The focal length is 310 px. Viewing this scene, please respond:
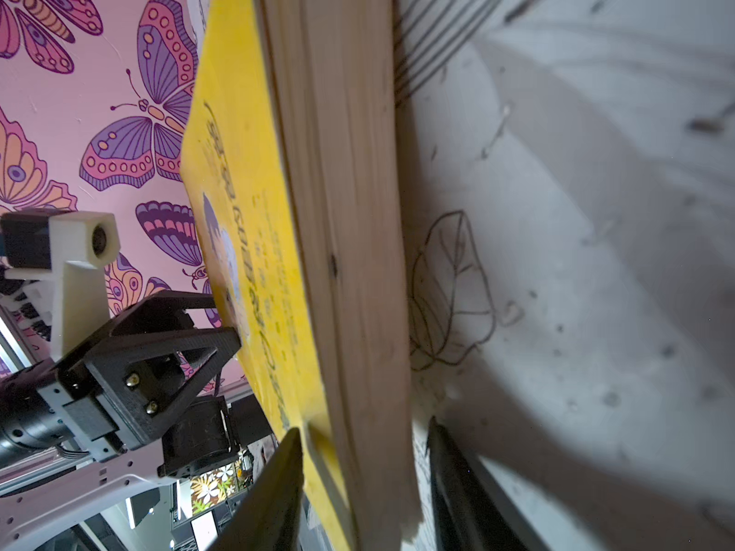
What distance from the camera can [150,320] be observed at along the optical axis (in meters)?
0.243

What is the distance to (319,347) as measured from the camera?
73mm

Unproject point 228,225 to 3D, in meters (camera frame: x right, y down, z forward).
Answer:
(-0.061, -0.021, 0.135)

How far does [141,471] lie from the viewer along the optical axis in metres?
0.380

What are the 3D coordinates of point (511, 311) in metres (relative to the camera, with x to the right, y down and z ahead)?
(0.030, 0.007, 0.064)

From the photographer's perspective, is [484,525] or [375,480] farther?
[375,480]

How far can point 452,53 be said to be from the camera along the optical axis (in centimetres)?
6.2

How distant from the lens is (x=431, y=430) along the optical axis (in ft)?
0.299

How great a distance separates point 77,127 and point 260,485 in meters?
0.635

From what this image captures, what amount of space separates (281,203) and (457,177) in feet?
0.130

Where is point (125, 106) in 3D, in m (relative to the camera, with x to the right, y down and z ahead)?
(-0.387, -0.253, 0.484)

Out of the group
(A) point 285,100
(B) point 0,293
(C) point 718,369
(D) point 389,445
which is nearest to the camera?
(C) point 718,369

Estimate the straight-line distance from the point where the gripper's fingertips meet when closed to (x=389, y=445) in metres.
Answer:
0.014

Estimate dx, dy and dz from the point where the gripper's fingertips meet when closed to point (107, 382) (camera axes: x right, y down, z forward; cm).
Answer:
(-14.9, 1.0, 8.4)

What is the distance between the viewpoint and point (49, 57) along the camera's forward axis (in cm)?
42.2

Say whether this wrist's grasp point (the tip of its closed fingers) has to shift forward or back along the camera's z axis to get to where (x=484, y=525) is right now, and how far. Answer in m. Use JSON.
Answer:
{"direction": "back", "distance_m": 0.034}

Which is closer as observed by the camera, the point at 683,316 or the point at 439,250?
the point at 683,316

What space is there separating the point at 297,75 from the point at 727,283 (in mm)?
71

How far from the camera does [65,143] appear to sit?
46.7 cm

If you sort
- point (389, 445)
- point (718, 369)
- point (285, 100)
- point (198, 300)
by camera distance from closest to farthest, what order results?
point (718, 369)
point (285, 100)
point (389, 445)
point (198, 300)

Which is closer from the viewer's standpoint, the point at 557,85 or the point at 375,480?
the point at 557,85

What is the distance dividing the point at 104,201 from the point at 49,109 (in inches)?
5.36

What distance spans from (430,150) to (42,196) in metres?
0.674

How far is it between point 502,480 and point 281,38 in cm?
10.5

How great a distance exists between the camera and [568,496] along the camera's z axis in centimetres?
6.3

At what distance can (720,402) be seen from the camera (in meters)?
0.040

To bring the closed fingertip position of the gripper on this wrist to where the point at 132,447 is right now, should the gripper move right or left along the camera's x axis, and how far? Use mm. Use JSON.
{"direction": "left", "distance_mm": 147}
